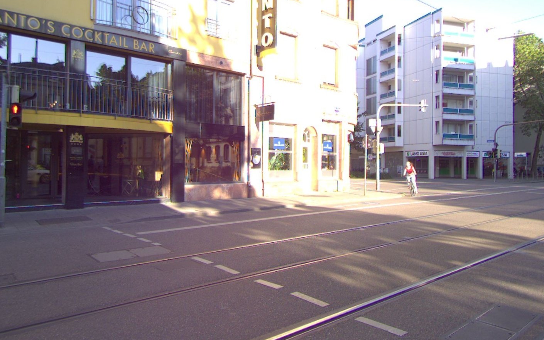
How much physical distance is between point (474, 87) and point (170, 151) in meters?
44.9

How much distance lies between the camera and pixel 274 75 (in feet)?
54.8

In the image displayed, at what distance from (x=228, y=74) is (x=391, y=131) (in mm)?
41142

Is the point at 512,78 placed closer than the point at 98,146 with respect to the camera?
No

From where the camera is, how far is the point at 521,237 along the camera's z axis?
321 inches

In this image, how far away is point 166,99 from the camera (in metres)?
13.2

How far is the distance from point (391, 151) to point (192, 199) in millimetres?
42435

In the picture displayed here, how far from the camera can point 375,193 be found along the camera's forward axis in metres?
17.8

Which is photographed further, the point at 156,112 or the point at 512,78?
the point at 512,78

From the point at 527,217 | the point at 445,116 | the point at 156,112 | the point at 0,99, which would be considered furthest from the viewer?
the point at 445,116

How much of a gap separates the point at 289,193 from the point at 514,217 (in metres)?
8.04

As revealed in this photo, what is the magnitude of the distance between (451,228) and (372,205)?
456 centimetres

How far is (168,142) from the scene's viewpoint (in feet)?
43.5

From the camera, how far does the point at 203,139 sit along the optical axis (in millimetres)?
17501

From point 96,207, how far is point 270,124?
8595 millimetres

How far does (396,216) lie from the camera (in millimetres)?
10684

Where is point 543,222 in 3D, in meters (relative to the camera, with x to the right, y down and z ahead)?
(6.78, 1.25, 10.27)

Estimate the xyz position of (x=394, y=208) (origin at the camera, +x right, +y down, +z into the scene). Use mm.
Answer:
(3884, 1197, 12673)

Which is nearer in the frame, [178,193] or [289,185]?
[178,193]

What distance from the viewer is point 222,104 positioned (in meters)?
15.2

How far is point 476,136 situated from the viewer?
156ft

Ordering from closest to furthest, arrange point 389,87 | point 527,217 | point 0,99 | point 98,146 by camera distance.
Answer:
point 0,99 < point 527,217 < point 98,146 < point 389,87

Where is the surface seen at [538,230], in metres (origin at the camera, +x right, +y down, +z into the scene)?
(5.80, 1.27, 8.94)
